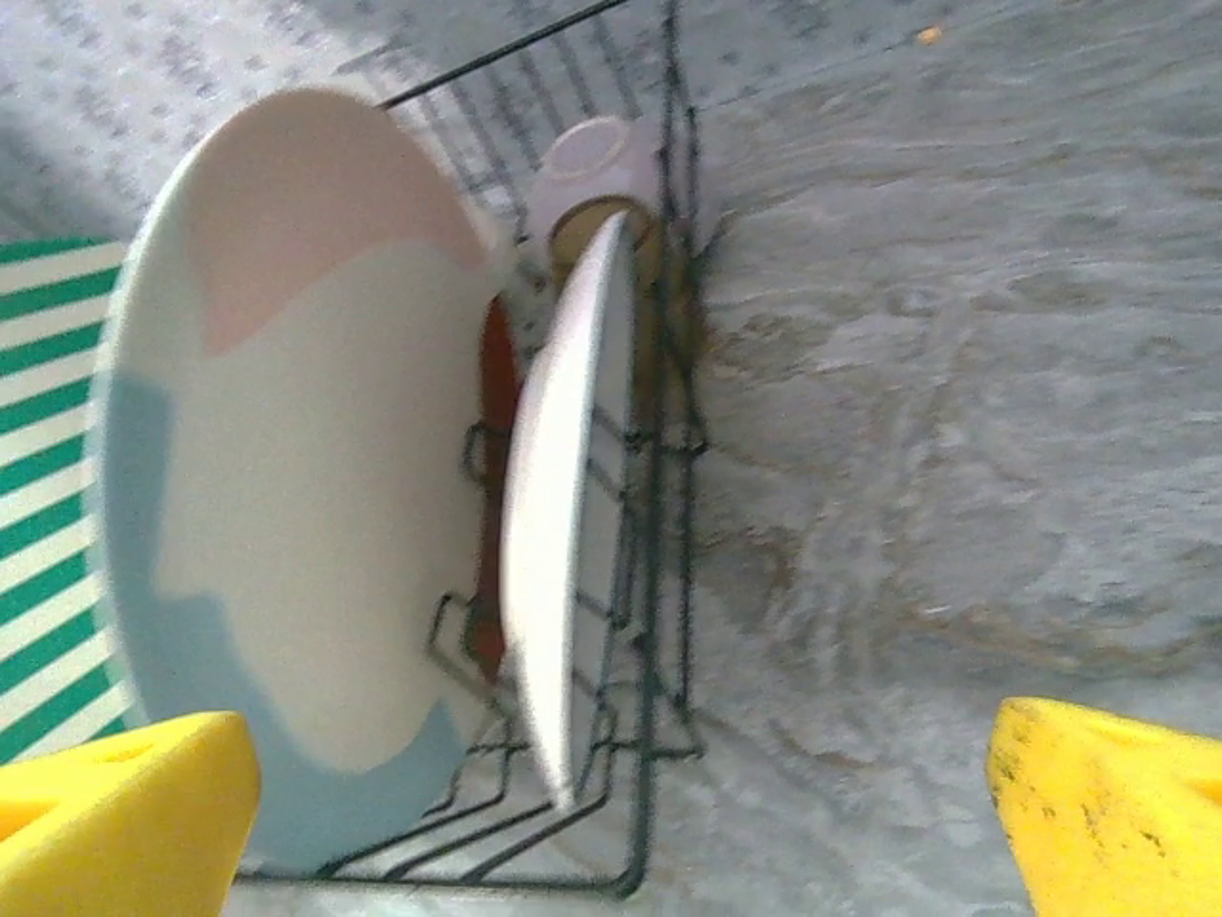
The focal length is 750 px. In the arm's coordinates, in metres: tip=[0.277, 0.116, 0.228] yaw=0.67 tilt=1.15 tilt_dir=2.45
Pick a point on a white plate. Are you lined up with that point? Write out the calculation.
White plate: at (291, 507)
Spot straight below the gripper: (898, 915)
Offset right in the image ≈ -0.116 m
Offset up in the image ≈ 0.090 m
Image right, in the arm's axes = (cos(yaw), sin(yaw)) = (cos(0.67), sin(0.67)) = (0.784, 0.621)
Image up, in the arm's axes = (-sin(yaw), cos(yaw)) = (-0.621, 0.784)
Move = offset right × image right + offset up × image up = -0.116 × (0.784, 0.621) + 0.090 × (-0.621, 0.784) = (-0.147, -0.001) m
Goal = tip + move = (0.277, 0.116) + (-0.147, -0.001) = (0.130, 0.115) m
Length of the move = √((-0.147)² + (-0.001)²) = 0.147 m
Lined up (within 0.02 m)? 0.147 ≥ 0.02, so no
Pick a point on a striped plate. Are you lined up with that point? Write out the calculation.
Striped plate: at (62, 698)
Spot straight below the gripper: (898, 915)
Offset right in the image ≈ -0.242 m
Offset up in the image ≈ 0.065 m
Image right, in the arm's axes = (cos(yaw), sin(yaw)) = (cos(0.67), sin(0.67)) = (0.784, 0.621)
Image up, in the arm's axes = (-sin(yaw), cos(yaw)) = (-0.621, 0.784)
Move = offset right × image right + offset up × image up = -0.242 × (0.784, 0.621) + 0.065 × (-0.621, 0.784) = (-0.230, -0.099) m
Goal = tip + move = (0.277, 0.116) + (-0.230, -0.099) = (0.047, 0.017) m
Length of the move = √((-0.230)² + (-0.099)²) = 0.250 m
Lined up (within 0.02 m)? 0.250 ≥ 0.02, so no
